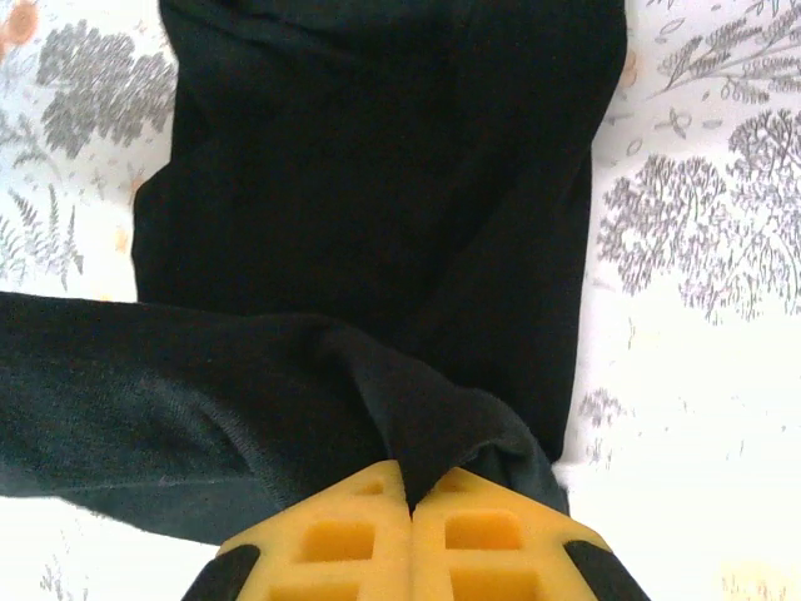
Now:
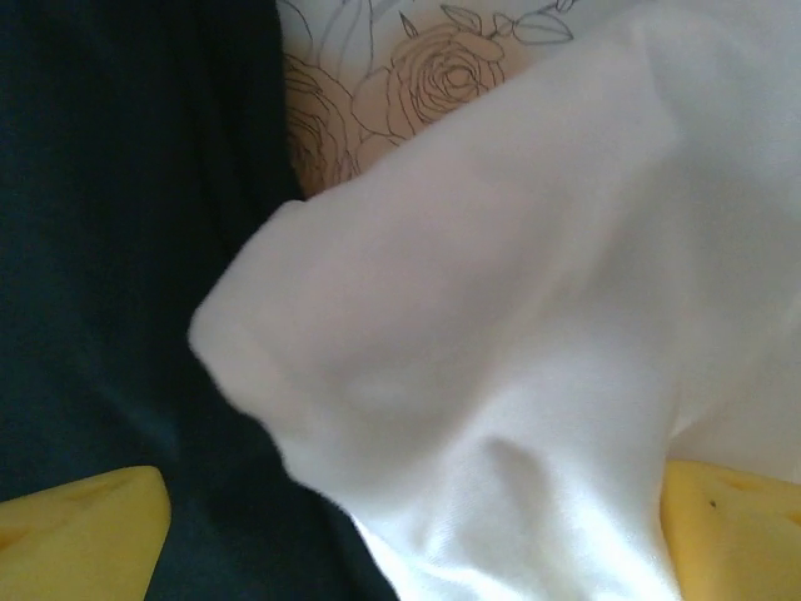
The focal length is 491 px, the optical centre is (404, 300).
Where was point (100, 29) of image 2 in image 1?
[370, 95]
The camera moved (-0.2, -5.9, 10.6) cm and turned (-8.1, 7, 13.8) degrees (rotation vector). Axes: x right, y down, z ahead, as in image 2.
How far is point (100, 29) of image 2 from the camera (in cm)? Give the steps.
Same point in image 1: (370, 95)
Lens distortion: small
Without the rotation = (370, 95) rotated by (8.1, -7, -13.8) degrees = (243, 26)
Disparity in x = 243 - 100 = 143 px
Pixels from centre = 243 - 404 = -161 px
Depth = (focal length × move right - pixels from centre × move ahead) / disparity = (491 × (-0.2) - (-161) × 10.6) / 143 = (-98.2 - (-1706.6)) / 143 = 1608.4 / 143 = 11.2 cm
